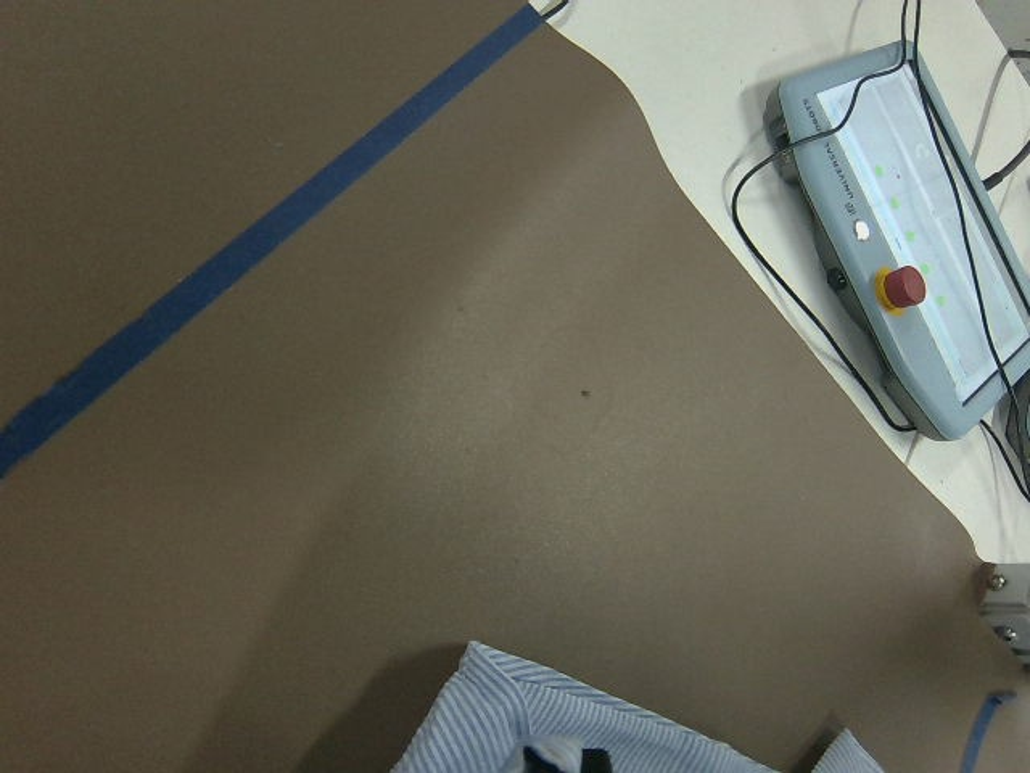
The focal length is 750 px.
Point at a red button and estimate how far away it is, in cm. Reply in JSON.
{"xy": [903, 285], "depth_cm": 52.7}
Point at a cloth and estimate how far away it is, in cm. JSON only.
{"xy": [502, 699], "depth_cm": 23.0}
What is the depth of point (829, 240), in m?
0.55
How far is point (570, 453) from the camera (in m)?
0.28
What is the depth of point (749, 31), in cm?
58.3
